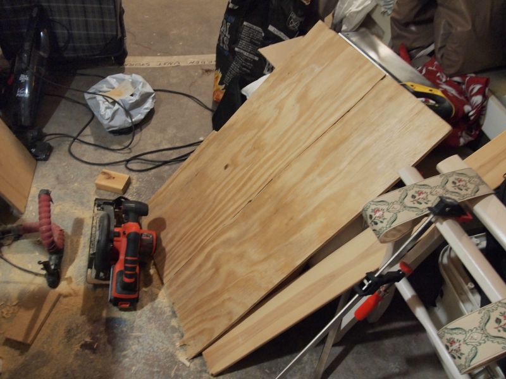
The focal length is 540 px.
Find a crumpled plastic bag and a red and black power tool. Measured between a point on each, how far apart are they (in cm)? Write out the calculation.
Crumpled plastic bag: pixel (124, 95), depth ≈ 218.1 cm
Red and black power tool: pixel (119, 248), depth ≈ 172.4 cm
Offset in the image plane ≈ 57.4 cm
Depth offset = 218.1 - 172.4 = 45.7 cm
Straight-line distance = √(offset in the image plane² + depth offset²) = √(57.4² + 45.7²) = 73.4 cm
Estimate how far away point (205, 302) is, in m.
1.663
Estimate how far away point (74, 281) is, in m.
1.787
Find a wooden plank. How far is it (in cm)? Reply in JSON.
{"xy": [303, 209], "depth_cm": 150.3}
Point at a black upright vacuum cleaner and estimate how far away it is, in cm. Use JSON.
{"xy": [30, 84], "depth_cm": 208.6}
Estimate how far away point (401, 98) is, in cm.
142.0
